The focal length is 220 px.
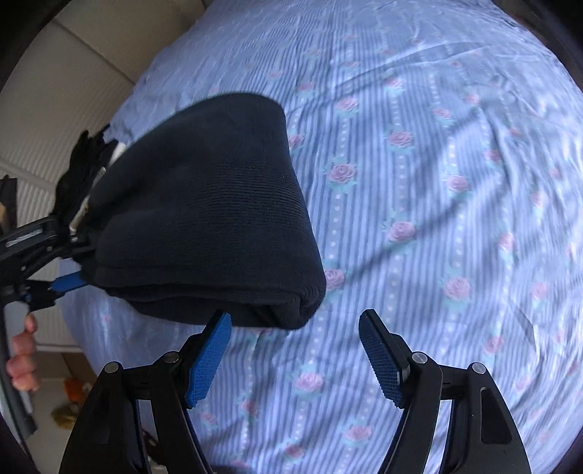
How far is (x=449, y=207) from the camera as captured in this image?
6.30 inches

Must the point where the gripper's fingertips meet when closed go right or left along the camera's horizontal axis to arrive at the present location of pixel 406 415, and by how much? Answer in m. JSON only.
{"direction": "right", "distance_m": 0.031}

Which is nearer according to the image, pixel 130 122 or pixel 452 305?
pixel 452 305

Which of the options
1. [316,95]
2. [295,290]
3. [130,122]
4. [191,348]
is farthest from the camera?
[130,122]

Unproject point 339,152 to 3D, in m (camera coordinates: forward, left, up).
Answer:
(0.199, -0.044, 0.093)

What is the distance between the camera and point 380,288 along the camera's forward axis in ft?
0.559

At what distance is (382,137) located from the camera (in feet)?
0.620

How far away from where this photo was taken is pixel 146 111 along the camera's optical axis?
14.73 inches

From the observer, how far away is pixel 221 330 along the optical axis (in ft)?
0.318

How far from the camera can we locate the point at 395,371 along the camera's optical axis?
6.7cm

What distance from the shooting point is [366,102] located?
0.201 m

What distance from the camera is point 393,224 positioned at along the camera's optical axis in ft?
0.574

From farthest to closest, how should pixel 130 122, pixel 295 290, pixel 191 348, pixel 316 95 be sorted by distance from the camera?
pixel 130 122
pixel 316 95
pixel 295 290
pixel 191 348

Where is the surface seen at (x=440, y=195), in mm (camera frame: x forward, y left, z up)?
(164, -129, 48)

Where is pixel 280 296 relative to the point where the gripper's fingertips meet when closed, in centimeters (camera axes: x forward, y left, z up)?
(0.8, 0.9, 0.8)

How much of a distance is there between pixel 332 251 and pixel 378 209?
0.054 meters

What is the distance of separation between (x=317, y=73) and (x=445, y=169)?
19.6 cm

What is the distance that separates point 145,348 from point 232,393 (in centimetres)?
14.7

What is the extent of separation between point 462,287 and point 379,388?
108 millimetres

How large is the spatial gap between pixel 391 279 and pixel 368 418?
125mm

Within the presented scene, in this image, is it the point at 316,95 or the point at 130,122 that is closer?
the point at 316,95

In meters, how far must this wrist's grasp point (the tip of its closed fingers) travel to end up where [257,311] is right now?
0.050

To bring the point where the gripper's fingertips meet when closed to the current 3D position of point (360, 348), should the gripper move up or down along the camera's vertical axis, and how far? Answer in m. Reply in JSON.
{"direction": "down", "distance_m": 0.043}

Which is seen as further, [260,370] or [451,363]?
[260,370]

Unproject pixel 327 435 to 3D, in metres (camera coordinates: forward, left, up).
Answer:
(0.155, -0.031, -0.171)

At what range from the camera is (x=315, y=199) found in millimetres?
199

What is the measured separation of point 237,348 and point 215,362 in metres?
0.117
